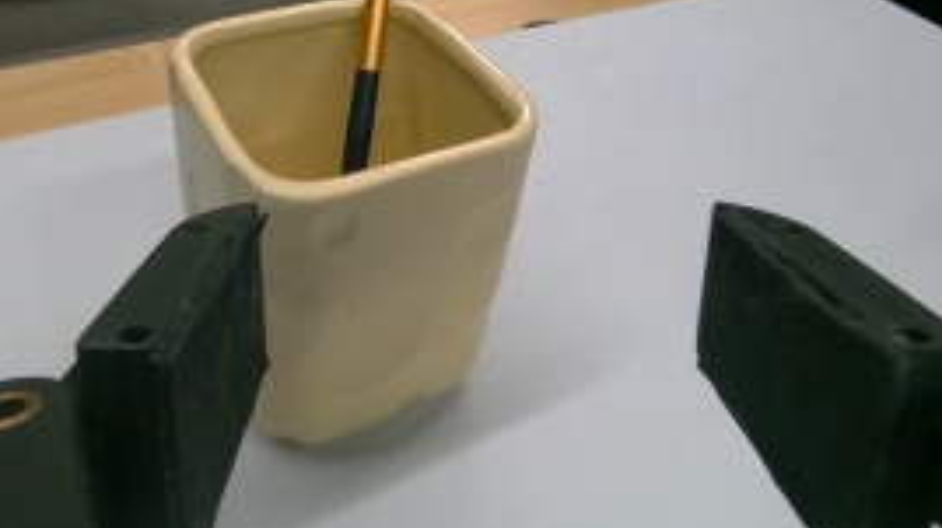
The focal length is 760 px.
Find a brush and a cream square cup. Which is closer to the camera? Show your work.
Brush: at (362, 117), depth ≈ 22.0 cm
Cream square cup: at (383, 236), depth ≈ 18.3 cm
Comparison: 18.3 < 22.0
Closer: cream square cup
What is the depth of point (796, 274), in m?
0.083
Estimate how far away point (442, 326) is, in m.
0.224
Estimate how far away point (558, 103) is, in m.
0.405
